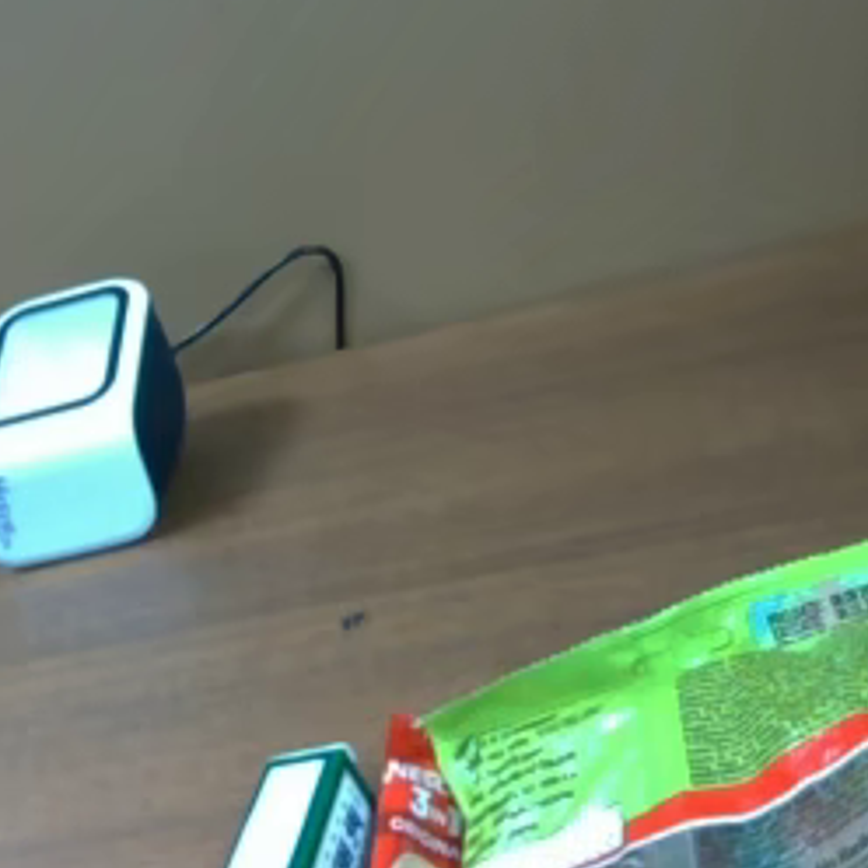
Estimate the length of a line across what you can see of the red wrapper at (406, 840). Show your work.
Real span ≈ 2.2 cm
Opposite edges: (377, 839), (461, 843)
Span in pixels = √((461 - 377)² + (843 - 839)²) = 84 px
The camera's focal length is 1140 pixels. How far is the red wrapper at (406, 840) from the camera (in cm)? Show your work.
Depth = focal length · real span / span in pixels = 1140 · 2.2 / 84 = 29.9 cm
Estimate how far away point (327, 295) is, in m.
0.65
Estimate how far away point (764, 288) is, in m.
0.58
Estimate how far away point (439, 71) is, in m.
0.59
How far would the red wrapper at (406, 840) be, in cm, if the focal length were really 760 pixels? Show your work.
Depth = focal length · real span / span in pixels = 760 · 2.2 / 84 = 19.9 cm
